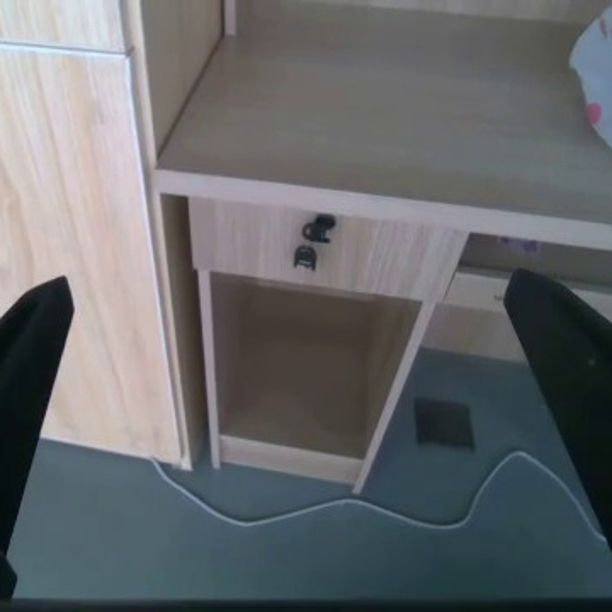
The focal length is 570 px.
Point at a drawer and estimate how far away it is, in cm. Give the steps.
Location: (383, 257)
Opposite edges: (193, 234), (455, 267)
Size in pixels = √((455 - 193)² + (267 - 234)²) = 264 px
Real size ≈ 28.1 cm
Depth = focal length × real size / size in pixels = 570 × 28.1 / 264 = 60.7 cm
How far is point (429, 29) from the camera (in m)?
0.766
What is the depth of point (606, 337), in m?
0.103
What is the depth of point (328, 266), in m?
0.619
